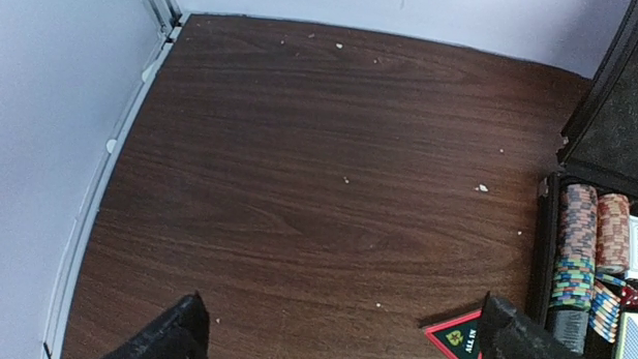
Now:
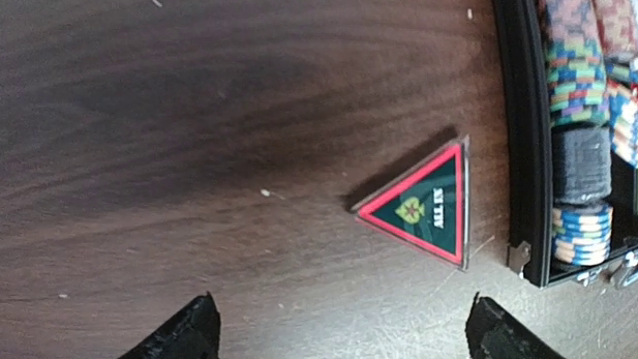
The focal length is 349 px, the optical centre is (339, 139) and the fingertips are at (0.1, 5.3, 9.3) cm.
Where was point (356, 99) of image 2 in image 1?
[442, 269]
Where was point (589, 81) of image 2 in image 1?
[578, 281]
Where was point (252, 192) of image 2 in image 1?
[371, 302]
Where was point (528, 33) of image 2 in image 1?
[548, 249]
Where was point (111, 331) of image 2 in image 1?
[241, 353]
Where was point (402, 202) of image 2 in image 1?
[451, 331]
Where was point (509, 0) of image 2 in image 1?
[543, 227]
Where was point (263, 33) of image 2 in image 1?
[402, 219]
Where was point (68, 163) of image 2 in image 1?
[262, 248]
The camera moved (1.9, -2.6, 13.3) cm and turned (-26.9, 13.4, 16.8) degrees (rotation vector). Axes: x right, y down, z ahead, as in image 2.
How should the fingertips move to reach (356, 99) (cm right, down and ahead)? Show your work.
Match in image 1: (442, 269)
Lens distortion: too large to triangulate
Depth ~ 16.5 cm
Right of the camera = (x - centre x) * depth / focal length = (356 - 339) * 16.5 / 349 = 0.8 cm
Down from the camera = (y - centre y) * depth / focal length = (99 - 139) * 16.5 / 349 = -1.9 cm
From the fingertips = (right, down, depth) - fingertips = (0.8, -1.9, 16.5) - (0.1, 5.3, 9.3) = (0.7, -7.2, 7.2) cm
Between the fingers? no
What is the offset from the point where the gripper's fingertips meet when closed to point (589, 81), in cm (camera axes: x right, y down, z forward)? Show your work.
Match in image 1: (578, 281)
Lens distortion: too large to triangulate
Depth ~ 13.9 cm
Right of the camera ~ 12.3 cm
Down from the camera ~ -2.9 cm
From the fingertips = (right, down, depth) - fingertips = (12.3, -2.9, 13.9) - (0.1, 5.3, 9.3) = (12.2, -8.2, 4.6) cm
Between the fingers? no
